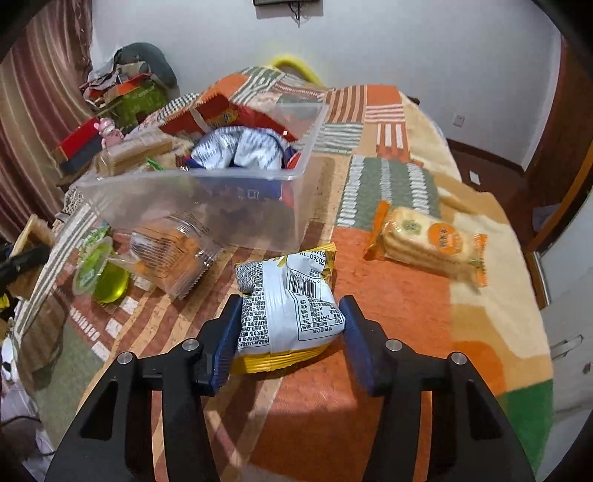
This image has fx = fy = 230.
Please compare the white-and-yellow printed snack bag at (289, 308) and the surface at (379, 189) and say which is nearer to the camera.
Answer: The white-and-yellow printed snack bag at (289, 308) is closer to the camera.
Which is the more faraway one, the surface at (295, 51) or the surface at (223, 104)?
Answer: The surface at (295, 51) is farther.
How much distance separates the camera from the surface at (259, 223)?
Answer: It's roughly 154 mm from the lens.
